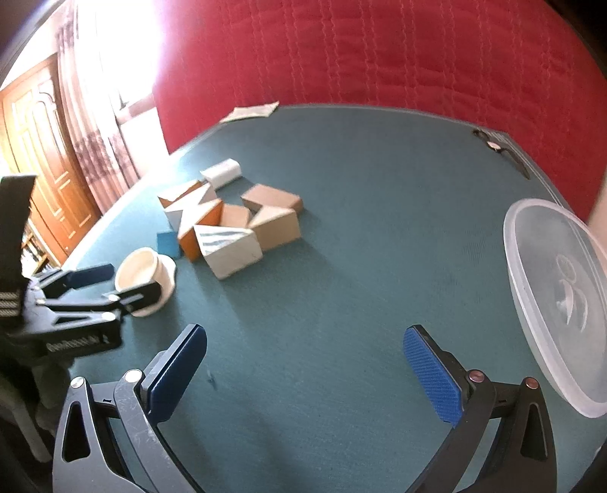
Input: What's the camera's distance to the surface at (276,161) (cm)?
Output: Close to 29.8 cm.
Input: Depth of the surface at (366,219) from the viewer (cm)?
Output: About 19.9 cm from the camera.
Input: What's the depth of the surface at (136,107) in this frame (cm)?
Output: I'd say 106.5 cm.
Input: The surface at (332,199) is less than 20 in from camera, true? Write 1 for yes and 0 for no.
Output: 1
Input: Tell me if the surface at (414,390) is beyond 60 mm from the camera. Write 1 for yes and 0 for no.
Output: 1
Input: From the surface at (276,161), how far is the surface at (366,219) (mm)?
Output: Straight line: 166 mm.
